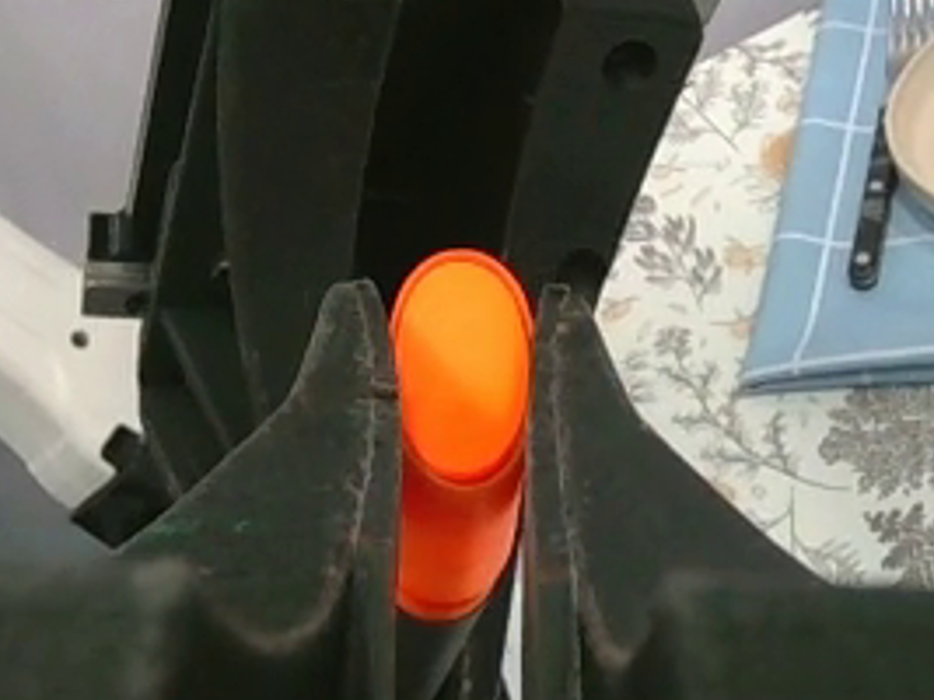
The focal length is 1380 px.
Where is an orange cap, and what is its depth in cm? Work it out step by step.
Pixel: (460, 313)
Edge pixels: (461, 250), (461, 614)
Apparent size = 614 - 250 = 364 px
Physical size ~ 3.6 cm
Depth = focal length * physical size / apparent size = 1380 * 3.6 / 364 = 13.6 cm
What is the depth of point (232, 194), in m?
0.179
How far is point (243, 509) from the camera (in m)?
0.088
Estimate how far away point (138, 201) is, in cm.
22.4
